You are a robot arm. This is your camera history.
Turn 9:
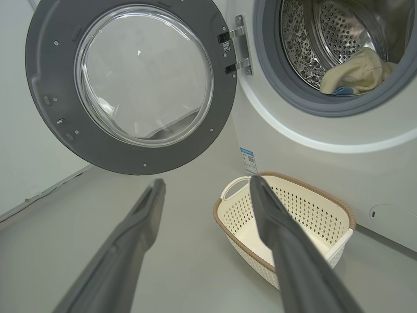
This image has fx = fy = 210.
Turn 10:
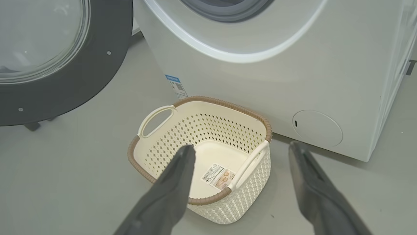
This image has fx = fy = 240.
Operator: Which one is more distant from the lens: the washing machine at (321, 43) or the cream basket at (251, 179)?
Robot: cream basket
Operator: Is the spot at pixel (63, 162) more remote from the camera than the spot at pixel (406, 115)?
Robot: yes
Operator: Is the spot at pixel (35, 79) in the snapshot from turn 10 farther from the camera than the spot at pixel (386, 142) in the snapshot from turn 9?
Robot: yes
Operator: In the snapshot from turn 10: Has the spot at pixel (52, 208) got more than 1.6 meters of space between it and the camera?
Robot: no
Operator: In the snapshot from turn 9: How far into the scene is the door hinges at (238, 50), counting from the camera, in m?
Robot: 0.566
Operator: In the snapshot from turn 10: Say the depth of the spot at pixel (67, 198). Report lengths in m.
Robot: 0.727
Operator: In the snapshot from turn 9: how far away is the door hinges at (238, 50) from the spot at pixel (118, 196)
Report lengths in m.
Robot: 0.856
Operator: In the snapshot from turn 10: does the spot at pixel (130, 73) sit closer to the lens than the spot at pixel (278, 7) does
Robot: no
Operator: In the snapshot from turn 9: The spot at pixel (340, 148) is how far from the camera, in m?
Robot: 0.483
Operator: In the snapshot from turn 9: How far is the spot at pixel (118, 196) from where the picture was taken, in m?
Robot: 1.054
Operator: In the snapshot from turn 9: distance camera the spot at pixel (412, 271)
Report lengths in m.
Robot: 0.439
